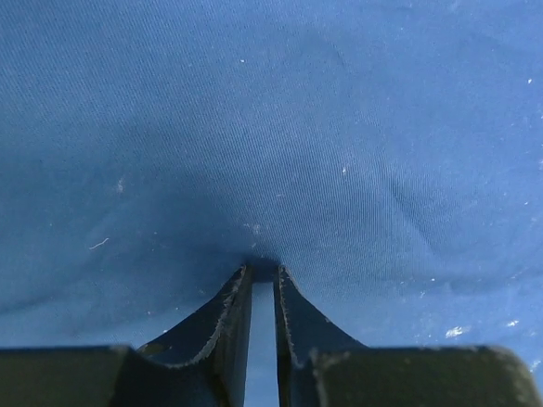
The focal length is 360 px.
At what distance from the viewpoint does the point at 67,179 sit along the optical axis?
0.374ft

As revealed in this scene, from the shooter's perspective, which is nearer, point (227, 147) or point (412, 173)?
point (227, 147)

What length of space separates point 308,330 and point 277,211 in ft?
0.209

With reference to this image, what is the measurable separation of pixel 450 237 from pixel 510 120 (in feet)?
0.187

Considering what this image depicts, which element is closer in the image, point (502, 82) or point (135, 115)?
point (135, 115)

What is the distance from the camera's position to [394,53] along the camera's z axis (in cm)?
12.3

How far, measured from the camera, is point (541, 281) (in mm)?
199

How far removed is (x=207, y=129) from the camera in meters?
0.117

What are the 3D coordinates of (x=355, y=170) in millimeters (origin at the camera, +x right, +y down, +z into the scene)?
(32, -13, 137)

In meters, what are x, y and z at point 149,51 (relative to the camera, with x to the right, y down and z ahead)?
(-0.035, -0.043, 0.104)

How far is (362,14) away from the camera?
11.5cm

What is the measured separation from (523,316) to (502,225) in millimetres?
78

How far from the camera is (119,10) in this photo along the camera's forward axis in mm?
99

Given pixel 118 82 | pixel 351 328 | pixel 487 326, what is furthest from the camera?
pixel 487 326

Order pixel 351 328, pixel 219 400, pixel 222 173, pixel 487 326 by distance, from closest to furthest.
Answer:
1. pixel 219 400
2. pixel 222 173
3. pixel 351 328
4. pixel 487 326

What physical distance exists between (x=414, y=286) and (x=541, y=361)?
0.481 ft

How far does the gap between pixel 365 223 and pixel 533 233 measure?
0.333 ft

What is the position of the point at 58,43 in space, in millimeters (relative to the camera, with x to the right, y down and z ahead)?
(-57, -43, 99)

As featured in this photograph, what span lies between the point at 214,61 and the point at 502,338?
0.227m

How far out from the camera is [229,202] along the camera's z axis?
0.132 metres

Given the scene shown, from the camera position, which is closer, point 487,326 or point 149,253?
point 149,253

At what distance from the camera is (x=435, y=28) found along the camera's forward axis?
0.123 m

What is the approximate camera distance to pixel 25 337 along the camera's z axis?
133mm
